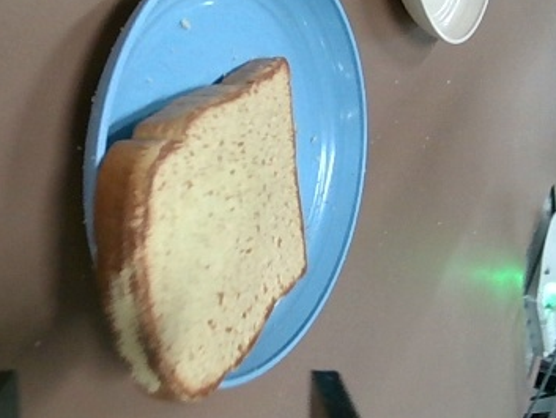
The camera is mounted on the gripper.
Given pixel (252, 14) and pixel (397, 281), return the one farther from the camera.

pixel (397, 281)

Given pixel (251, 204) and pixel (553, 97), return the one farther from the camera.

pixel (553, 97)

Given pixel (10, 78) and pixel (509, 234), return the one farther from the camera.

pixel (509, 234)

Work out how far pixel (200, 163) is from the camera's viewpoint. (Unit: centimetres) Round it.

22 cm

How much distance lies between pixel (397, 281) and pixel (509, 234), point to point? (Unit: centimetres) Round it.

36 cm

